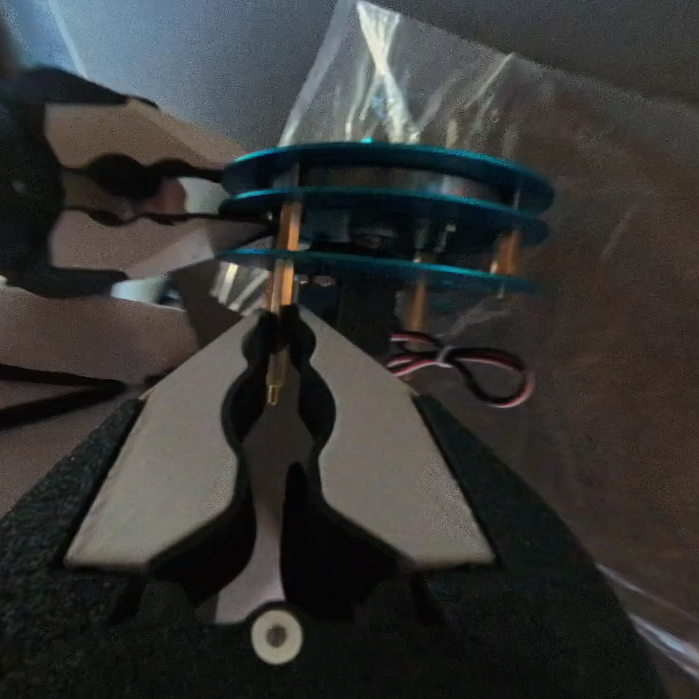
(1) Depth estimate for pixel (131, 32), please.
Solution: 12.7 in
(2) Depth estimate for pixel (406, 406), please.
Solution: 3.7 in
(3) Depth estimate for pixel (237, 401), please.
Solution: 3.7 in
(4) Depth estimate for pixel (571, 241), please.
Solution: 7.9 in
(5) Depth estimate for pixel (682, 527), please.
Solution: 7.4 in
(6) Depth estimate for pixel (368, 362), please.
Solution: 4.2 in
